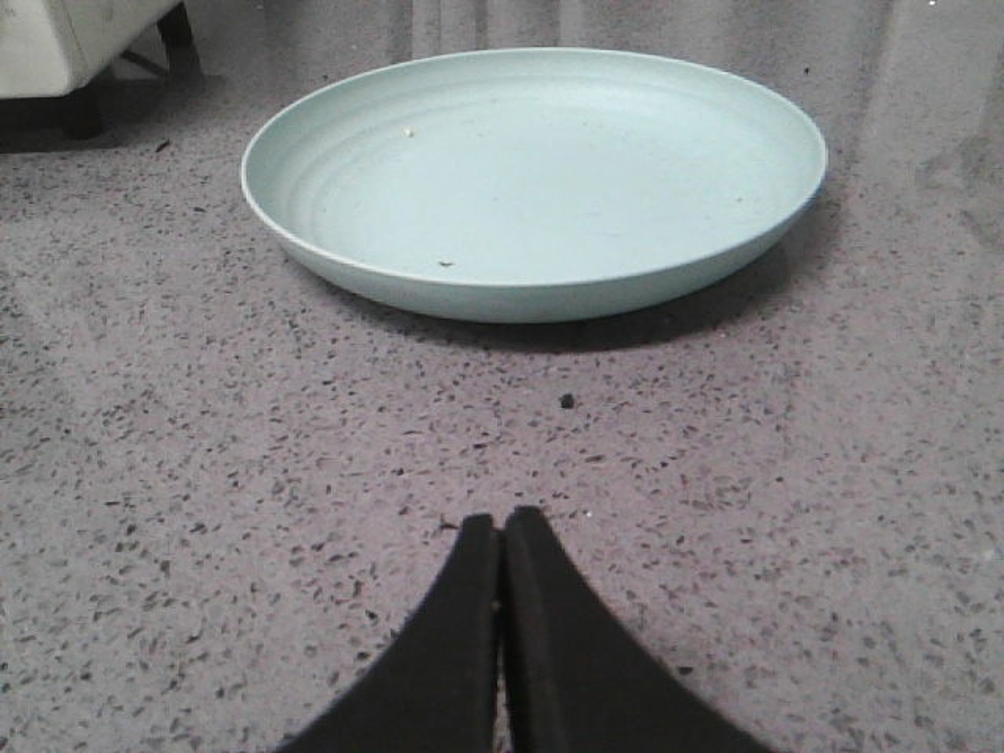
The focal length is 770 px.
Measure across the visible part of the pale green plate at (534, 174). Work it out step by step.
Physical size ≈ 18.3 cm
Edges: (242, 185), (821, 185)
Size in the image = 821 − 242 = 579 px
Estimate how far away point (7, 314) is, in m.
0.245
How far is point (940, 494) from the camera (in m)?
0.174
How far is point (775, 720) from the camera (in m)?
0.135
